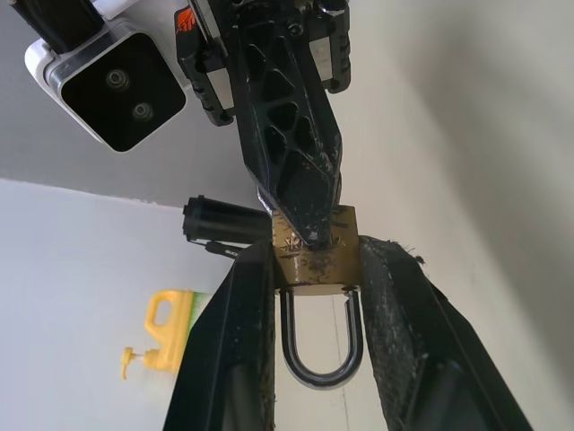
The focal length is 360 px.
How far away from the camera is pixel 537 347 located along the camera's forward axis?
0.144 m

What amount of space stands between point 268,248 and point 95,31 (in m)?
0.108

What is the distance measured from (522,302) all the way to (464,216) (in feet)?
0.191

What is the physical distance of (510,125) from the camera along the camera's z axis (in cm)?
17.5

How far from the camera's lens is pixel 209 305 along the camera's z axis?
0.072m

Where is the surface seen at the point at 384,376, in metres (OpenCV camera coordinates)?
(0.020, 0.033, 0.075)

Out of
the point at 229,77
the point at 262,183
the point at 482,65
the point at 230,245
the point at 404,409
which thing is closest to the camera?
the point at 404,409

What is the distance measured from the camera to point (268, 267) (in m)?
0.083

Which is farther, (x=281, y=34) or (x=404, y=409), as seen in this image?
(x=281, y=34)

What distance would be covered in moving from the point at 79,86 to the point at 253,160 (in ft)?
0.264

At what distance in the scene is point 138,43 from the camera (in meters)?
0.135

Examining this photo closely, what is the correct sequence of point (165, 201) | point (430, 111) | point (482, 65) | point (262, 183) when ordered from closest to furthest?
1. point (262, 183)
2. point (482, 65)
3. point (430, 111)
4. point (165, 201)

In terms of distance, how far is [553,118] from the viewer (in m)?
0.152

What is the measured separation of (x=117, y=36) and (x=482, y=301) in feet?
0.650

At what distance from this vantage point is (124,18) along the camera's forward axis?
0.133 metres

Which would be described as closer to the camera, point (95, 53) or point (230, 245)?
point (95, 53)

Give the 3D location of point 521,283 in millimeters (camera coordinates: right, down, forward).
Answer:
(103, 27, 156)

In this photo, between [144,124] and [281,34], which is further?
[144,124]

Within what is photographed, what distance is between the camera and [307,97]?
0.103m

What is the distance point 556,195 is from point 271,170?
0.410 feet

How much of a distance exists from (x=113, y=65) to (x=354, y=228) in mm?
111

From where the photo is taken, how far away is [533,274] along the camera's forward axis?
0.495ft

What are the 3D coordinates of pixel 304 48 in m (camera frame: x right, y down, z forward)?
(0.006, -0.055, 0.113)
